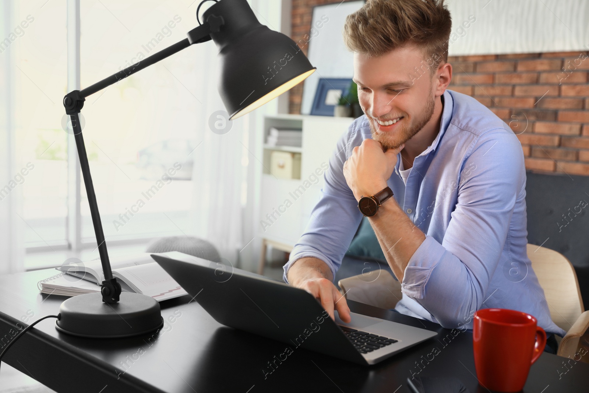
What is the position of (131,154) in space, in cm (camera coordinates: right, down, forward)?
(-128, -33, 415)

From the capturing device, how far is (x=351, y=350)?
80cm

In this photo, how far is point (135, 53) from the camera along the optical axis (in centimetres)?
403

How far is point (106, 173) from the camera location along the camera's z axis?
400cm

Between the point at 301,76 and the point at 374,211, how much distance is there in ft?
1.44

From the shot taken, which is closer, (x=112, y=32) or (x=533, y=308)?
(x=533, y=308)

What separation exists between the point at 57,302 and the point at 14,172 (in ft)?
8.80

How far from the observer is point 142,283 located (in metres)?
1.25

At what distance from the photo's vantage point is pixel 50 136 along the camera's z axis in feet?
12.3

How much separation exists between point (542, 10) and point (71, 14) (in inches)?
122

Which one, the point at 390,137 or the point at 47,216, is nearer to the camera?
the point at 390,137

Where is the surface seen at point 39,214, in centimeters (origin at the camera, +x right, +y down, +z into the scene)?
(-182, 13, 379)

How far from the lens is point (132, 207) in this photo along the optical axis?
163 inches

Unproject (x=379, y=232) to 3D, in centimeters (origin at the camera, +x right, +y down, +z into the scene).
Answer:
(20, 8, 125)

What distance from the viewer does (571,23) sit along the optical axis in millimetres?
2840

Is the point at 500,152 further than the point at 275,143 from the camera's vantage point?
No

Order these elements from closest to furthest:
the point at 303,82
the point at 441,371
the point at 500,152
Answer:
1. the point at 441,371
2. the point at 500,152
3. the point at 303,82

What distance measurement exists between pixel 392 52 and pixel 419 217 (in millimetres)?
460

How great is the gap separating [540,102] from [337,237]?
2136 millimetres

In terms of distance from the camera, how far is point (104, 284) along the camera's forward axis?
40.3 inches

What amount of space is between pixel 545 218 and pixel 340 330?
81.2 inches

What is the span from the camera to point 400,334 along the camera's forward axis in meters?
0.97

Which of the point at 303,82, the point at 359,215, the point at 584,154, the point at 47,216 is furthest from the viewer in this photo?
the point at 303,82
